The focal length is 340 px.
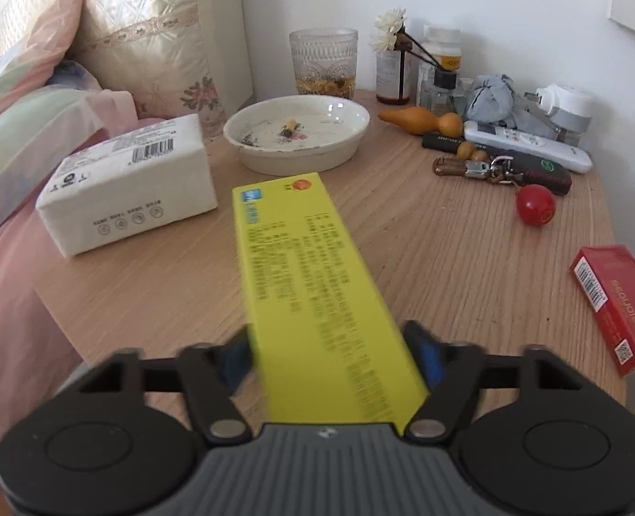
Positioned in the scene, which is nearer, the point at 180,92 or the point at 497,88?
the point at 497,88

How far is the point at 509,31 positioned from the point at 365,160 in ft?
0.824

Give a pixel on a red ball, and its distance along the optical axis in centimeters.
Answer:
(535, 205), 19.9 centimeters

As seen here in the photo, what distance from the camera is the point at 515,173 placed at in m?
0.242

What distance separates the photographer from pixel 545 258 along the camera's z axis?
0.189 metres

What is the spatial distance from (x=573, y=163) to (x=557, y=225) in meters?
0.105

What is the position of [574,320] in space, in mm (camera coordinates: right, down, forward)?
(147, 38, 154)

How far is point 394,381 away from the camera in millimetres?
103

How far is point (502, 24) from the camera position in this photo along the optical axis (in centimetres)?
28.0

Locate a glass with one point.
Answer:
(323, 63)

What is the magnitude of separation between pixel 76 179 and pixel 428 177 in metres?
0.267

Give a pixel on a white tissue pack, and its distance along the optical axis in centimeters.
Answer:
(130,184), 19.9 centimeters

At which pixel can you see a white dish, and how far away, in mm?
[297,132], 312 mm

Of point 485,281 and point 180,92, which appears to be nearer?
point 485,281

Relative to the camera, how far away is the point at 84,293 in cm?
19.1

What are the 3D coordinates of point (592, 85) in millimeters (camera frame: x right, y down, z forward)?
(321, -200, 261)

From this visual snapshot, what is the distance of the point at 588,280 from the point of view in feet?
0.513

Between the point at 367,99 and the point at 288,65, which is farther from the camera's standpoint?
the point at 288,65

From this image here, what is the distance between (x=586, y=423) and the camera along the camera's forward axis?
0.046 meters

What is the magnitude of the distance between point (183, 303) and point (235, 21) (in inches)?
17.28

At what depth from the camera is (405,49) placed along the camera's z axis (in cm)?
31.0

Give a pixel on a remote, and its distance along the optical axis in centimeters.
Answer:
(530, 143), 27.0 centimeters

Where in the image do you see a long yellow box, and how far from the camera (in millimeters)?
[304, 277], 140 millimeters
